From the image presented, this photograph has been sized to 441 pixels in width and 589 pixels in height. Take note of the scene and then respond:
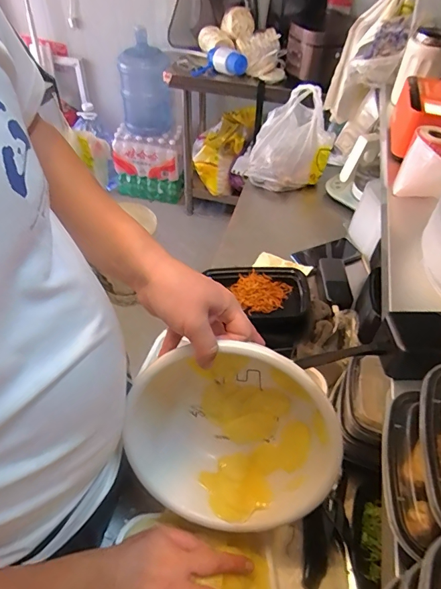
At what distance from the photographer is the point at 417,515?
1.037ft

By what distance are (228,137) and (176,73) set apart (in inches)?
19.70

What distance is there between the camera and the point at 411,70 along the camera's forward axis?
0.911 metres

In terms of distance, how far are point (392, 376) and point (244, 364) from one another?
0.603ft

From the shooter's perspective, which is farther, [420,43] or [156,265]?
[420,43]

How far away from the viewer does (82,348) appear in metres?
0.361

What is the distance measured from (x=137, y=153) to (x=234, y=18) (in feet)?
2.942

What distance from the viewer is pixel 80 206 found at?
421 mm

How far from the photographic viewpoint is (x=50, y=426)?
0.340 metres

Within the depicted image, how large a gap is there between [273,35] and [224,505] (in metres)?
2.173

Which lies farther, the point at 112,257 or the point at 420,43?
the point at 420,43

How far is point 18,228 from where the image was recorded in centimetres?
28.1

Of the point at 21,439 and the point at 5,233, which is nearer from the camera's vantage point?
the point at 5,233

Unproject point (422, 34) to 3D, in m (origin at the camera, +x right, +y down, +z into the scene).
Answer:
(0.432, -0.556, 0.881)

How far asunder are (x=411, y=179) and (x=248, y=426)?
0.508 meters

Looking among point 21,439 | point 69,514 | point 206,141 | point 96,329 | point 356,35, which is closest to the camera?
point 21,439

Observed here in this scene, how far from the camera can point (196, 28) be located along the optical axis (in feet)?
6.962

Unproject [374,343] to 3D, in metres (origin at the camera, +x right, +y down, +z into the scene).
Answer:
(0.164, 0.052, 0.436)

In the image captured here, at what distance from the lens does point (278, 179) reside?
1225mm

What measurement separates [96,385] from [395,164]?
66.9 cm

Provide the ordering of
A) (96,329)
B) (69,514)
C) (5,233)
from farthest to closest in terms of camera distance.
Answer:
(69,514) > (96,329) > (5,233)

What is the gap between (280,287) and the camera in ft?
2.734

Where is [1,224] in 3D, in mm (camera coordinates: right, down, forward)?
(-140, -45, 262)
